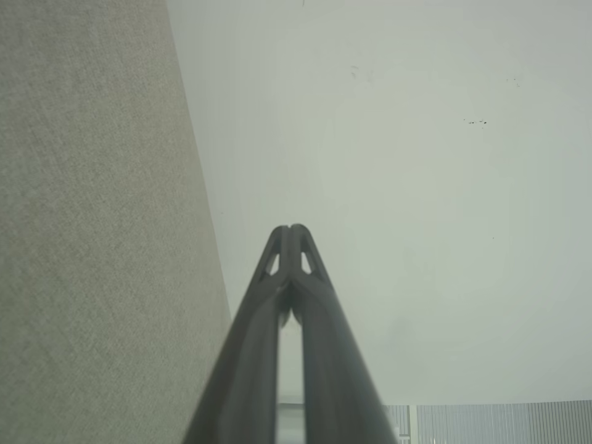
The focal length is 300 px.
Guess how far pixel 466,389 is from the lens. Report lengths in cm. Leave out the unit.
99.5
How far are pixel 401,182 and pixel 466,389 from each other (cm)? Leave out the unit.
80.3
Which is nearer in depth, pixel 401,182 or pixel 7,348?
pixel 7,348
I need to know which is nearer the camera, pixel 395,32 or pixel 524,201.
pixel 395,32
